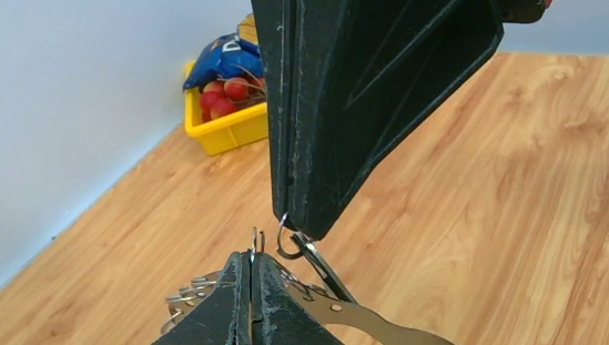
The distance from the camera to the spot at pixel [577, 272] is 455 mm.
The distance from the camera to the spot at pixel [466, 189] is 566 mm.
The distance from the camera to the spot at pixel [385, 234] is 543 mm.
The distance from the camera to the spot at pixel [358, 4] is 111 mm.
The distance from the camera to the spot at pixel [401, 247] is 523 mm.
